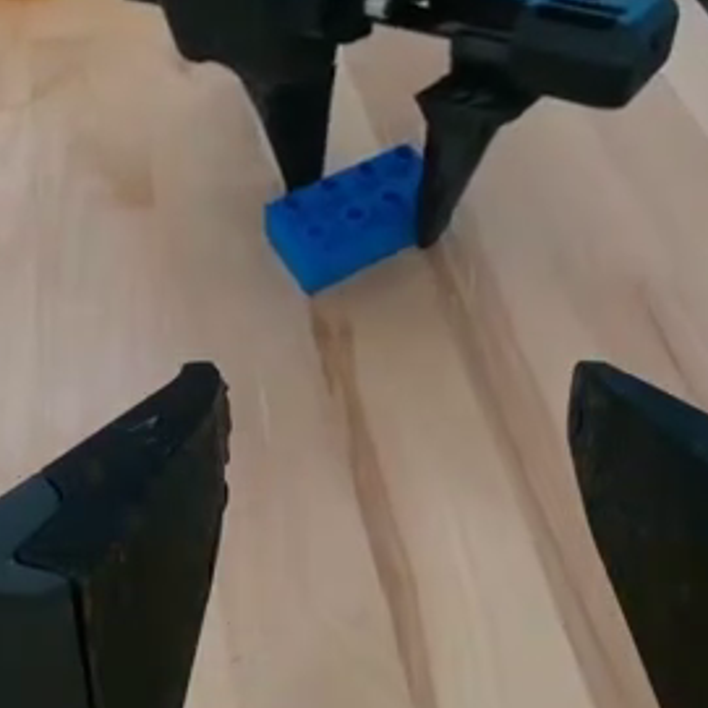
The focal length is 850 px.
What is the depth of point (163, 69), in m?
0.379
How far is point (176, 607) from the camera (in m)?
0.082
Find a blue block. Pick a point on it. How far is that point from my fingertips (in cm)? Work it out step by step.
Where the fingertips would meet: at (399, 416), depth ≈ 11.0 cm
Blue block: at (340, 223), depth ≈ 30.0 cm
Ahead = object depth − fingertip depth = 30.0 − 11.0 = 19.0 cm
Right of the fingertips ≈ -0.3 cm
Down from the fingertips ≈ -3.5 cm
Straight-line distance = √(ahead² + right² + down²) = √(19.0² + (-0.3)² + (-3.5)²) = 19.3 cm
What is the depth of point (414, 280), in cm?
31.0
